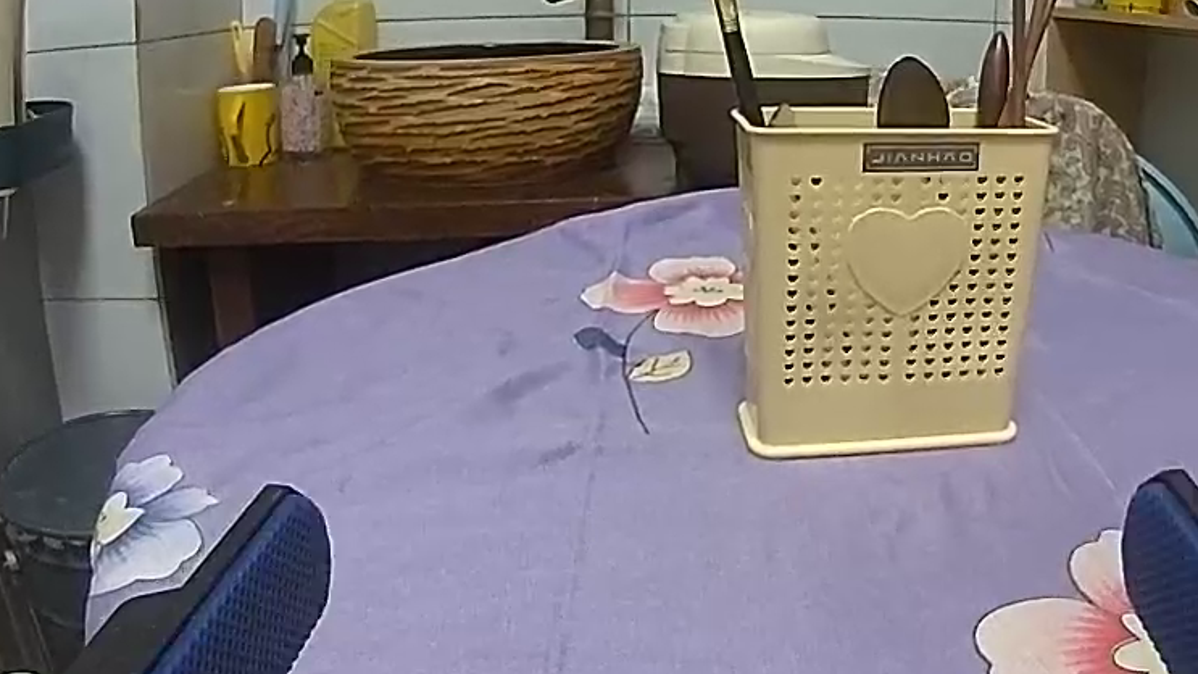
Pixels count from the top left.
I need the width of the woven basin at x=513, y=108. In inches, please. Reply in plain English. The breadth of the woven basin at x=513, y=108 is about 5.7 in.
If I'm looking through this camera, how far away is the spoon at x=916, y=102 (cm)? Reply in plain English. From where the picture was taken, the spoon at x=916, y=102 is about 42.7 cm away.
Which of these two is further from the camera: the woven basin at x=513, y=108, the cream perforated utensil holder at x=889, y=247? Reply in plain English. Of the woven basin at x=513, y=108 and the cream perforated utensil holder at x=889, y=247, the one farther from the camera is the woven basin.
